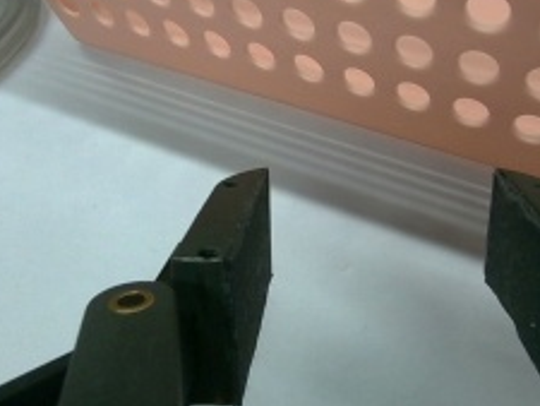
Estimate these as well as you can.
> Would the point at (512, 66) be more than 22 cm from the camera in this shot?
No
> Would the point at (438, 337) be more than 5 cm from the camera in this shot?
Yes
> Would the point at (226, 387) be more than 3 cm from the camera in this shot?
Yes
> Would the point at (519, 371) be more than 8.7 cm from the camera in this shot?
Yes
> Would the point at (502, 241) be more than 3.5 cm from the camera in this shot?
Yes
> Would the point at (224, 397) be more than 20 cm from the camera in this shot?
No
